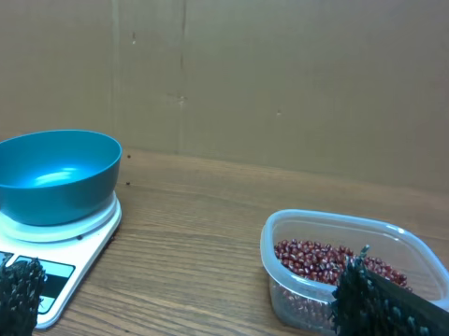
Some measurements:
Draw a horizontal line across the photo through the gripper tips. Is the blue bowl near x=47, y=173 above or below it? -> above
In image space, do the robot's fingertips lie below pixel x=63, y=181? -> yes
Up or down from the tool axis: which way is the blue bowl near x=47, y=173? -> down
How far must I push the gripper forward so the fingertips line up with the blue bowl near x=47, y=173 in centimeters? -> 32cm
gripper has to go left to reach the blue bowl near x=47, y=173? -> yes
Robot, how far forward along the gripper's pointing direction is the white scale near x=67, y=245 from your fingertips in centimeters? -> 20cm
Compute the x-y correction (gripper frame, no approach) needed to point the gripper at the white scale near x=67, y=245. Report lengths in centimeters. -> left 14cm / down 15cm
